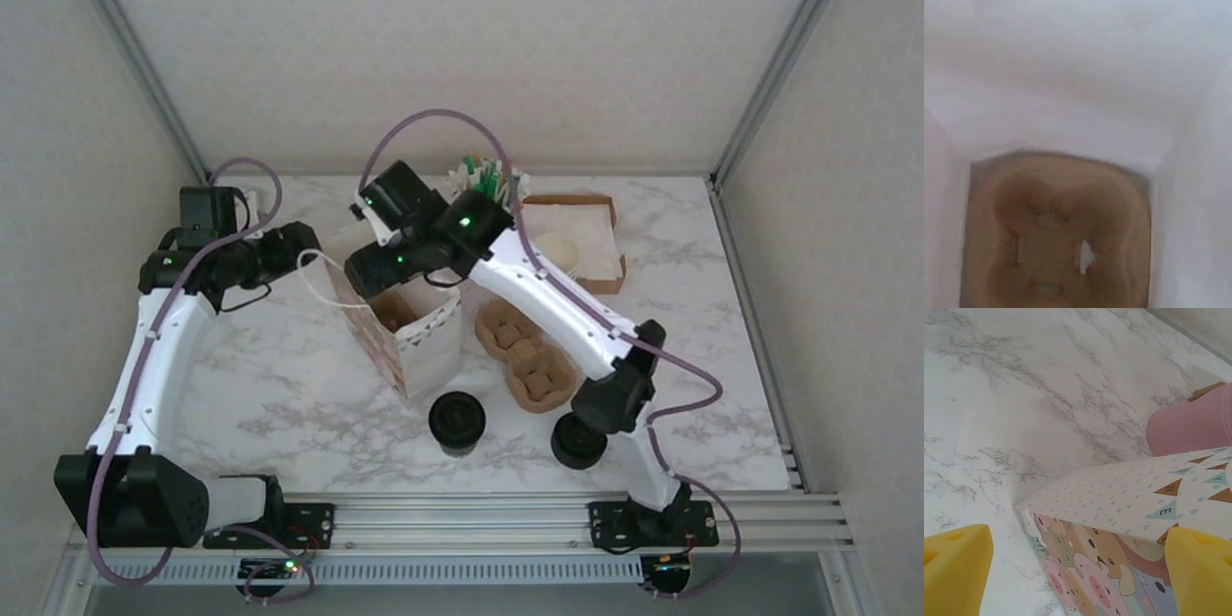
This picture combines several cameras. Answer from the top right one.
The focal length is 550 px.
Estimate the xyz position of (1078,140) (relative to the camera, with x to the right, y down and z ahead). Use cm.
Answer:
(-0.1, -0.7, 29.8)

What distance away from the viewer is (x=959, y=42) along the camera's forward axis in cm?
18.5

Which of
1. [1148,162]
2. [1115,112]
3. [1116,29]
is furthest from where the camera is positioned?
[1148,162]

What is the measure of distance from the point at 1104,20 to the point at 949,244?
15.8 cm

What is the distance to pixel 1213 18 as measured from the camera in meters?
0.17

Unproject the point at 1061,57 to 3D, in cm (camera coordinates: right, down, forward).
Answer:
(-0.6, -3.4, 19.9)

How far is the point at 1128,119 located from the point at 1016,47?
0.09 m

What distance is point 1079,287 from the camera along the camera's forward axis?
336mm

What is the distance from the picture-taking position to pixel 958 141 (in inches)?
11.14

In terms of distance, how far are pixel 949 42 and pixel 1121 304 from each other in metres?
0.19

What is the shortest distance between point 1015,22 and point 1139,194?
0.578ft

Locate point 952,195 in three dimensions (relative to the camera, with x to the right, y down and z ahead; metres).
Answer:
(-0.066, 0.022, 0.284)

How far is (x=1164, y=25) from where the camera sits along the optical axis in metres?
0.17

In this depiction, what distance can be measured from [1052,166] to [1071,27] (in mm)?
156

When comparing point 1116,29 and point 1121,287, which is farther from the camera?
point 1121,287

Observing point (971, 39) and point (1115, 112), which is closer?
point (971, 39)

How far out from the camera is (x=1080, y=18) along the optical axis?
0.17 meters

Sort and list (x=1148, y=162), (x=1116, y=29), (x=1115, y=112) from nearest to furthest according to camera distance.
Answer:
1. (x=1116, y=29)
2. (x=1115, y=112)
3. (x=1148, y=162)

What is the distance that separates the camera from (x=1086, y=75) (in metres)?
0.21

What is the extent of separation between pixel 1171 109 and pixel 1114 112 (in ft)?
0.08

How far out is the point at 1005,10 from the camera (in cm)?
16.5

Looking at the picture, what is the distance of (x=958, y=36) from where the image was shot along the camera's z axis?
0.594ft
